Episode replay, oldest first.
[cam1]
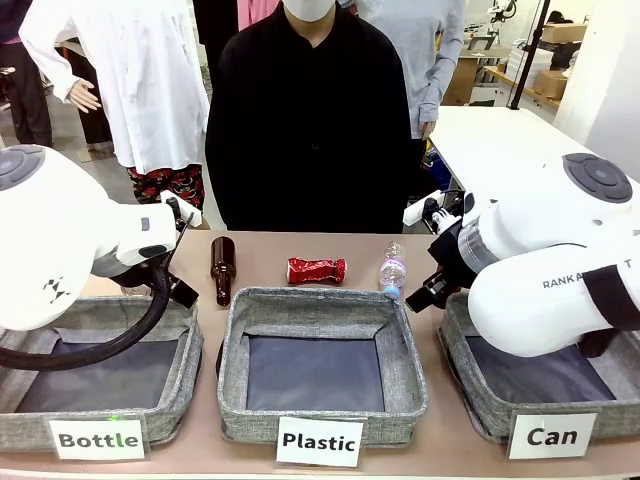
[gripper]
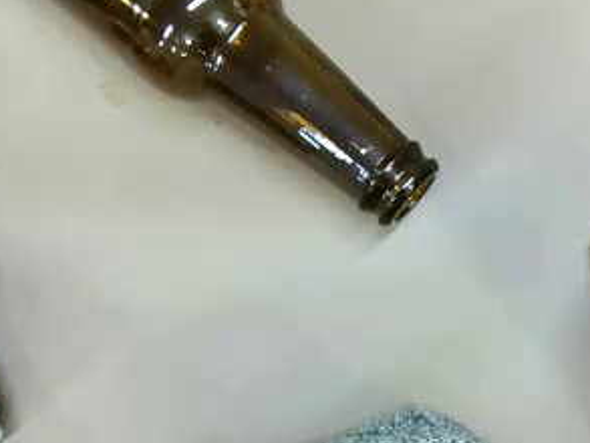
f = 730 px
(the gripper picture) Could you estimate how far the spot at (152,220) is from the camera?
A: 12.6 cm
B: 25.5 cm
B: 25.5 cm
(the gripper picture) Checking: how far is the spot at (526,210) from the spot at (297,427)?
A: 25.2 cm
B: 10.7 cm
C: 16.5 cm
B: 10.7 cm
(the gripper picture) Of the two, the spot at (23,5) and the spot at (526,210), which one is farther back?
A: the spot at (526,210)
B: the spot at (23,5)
B: the spot at (23,5)
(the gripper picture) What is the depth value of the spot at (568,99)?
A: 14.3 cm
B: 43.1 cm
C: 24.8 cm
C: 24.8 cm
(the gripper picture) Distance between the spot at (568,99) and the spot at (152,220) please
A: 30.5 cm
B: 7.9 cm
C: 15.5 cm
C: 15.5 cm
